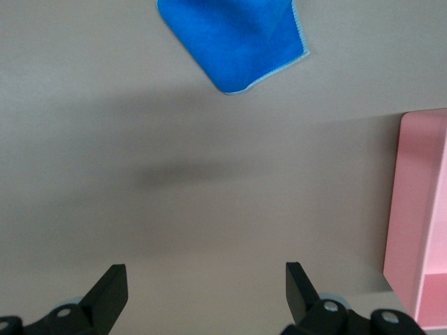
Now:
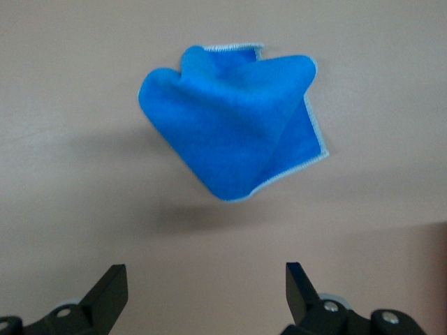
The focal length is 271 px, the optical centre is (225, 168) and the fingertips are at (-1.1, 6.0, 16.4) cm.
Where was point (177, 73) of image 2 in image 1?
out of view
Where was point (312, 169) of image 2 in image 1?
[296, 67]
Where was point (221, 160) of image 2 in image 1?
[225, 56]
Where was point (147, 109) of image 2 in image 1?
[165, 13]
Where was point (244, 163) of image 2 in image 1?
[243, 58]
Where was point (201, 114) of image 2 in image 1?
[209, 15]
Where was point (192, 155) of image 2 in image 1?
[201, 52]
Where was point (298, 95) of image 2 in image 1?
out of view
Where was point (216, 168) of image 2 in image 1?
[220, 63]
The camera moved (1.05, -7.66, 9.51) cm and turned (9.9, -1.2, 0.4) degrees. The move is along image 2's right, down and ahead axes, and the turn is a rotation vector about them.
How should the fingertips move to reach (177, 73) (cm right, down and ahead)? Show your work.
In image 1: out of view, so can't triangulate
Estimated depth ≈ 23.0 cm
Right of the camera = (x − centre x) × depth / focal length = (177 − 225) × 23.0 / 271 = -4.1 cm
Down from the camera = (y − centre y) × depth / focal length = (73 − 168) × 23.0 / 271 = -8.1 cm
Offset = (right, down, depth) − fingertips = (-4.1, -8.1, 23.0) − (-1.1, 6.0, 16.4) = (-3.0, -14.1, 6.6) cm
Is that point where the fingertips would close? no
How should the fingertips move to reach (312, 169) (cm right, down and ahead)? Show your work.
In image 1: (296, 67)
Lens distortion: small
With the camera's turn undone = (296, 67) rotated by (-9.9, 1.2, -0.4) degrees = (298, 117)
Parallax in y = 117 − 169 = -52 px
Pixels from centre = 117 − 168 = -51 px
Depth = (focal length × move down − pixels from centre × move ahead) / parallax = (271 × (-7.66) − (-51) × 9.51) / (-52) = (-2075.86 − (-485.01)) / (-52) = -1590.85 / (-52) = 30.6 cm
Right of the camera = (x − centre x) × depth / focal length = (312 − 225) × 30.6 / 271 = 9.8 cm
Down from the camera = (y − centre y) × depth / focal length = (169 − 168) × 30.6 / 271 = 0.1 cm
Offset = (right, down, depth) − fingertips = (9.8, 0.1, 30.6) − (-1.1, 6.0, 16.4) = (10.9, -5.9, 14.2) cm
Is that point where the fingertips would close? no
